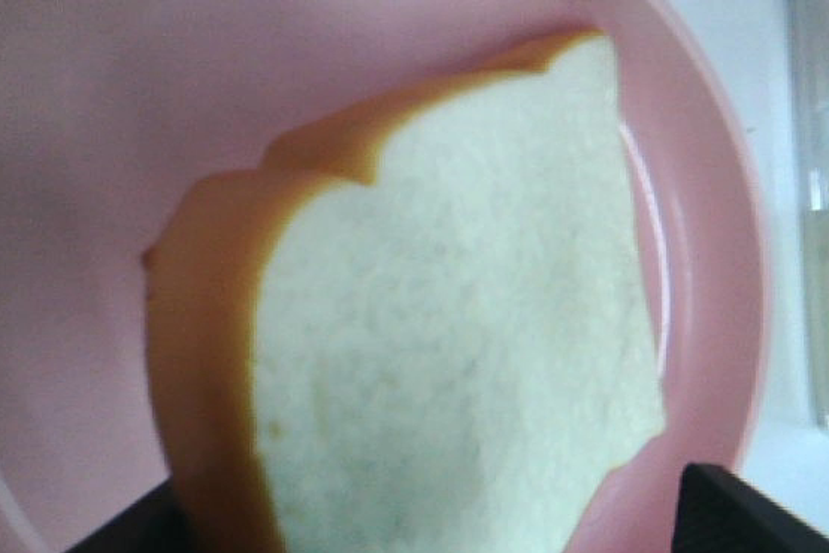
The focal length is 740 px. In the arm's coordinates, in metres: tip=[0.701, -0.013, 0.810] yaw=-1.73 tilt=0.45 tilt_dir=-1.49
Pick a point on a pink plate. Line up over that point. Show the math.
Pink plate: pixel (108, 103)
Spot straight below the gripper: (320, 385)
Error right in the image ≈ -0.042 m
Error up in the image ≈ 0.064 m
Image right, in the arm's axes = (cos(yaw), sin(yaw)) = (cos(-1.73), sin(-1.73)) = (-0.159, -0.987)
Image up, in the arm's axes = (-sin(yaw), cos(yaw)) = (0.987, -0.159)
Move = error right · image right + error up · image up = -0.042 · (-0.159, -0.987) + 0.064 · (0.987, -0.159) = (0.070, 0.031) m
New position = tip + move = (0.701, -0.013) + (0.070, 0.031) = (0.771, 0.018) m
Distance to move = √(0.070² + 0.031²) = 0.077 m
Lined up before moving (within 0.02 m)? 0.077 ≥ 0.02, so no
